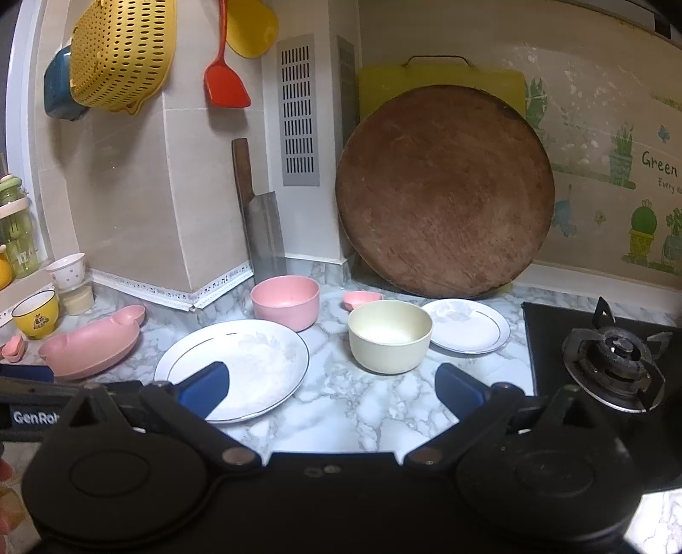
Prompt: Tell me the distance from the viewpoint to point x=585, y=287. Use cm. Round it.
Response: 54 centimetres.

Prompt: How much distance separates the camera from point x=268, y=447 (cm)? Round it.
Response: 30 centimetres.

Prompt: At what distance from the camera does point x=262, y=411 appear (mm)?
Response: 316 millimetres.

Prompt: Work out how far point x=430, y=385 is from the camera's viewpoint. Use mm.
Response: 377 millimetres.

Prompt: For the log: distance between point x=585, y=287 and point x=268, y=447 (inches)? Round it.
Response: 27 inches.

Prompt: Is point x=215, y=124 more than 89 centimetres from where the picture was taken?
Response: No.

